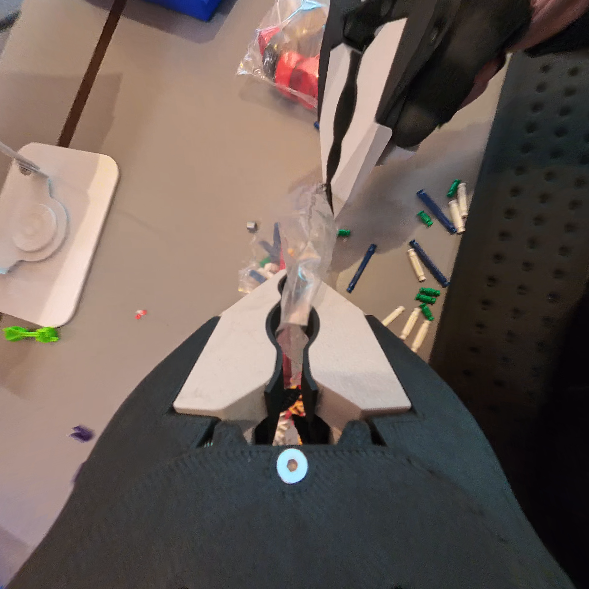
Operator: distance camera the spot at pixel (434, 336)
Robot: 24.0 cm
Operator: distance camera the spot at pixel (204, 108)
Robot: 30.8 cm
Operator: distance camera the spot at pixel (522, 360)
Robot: 20.8 cm
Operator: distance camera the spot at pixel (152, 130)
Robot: 31.6 cm
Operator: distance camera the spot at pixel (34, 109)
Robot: 34.8 cm
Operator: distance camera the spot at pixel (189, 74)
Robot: 31.7 cm
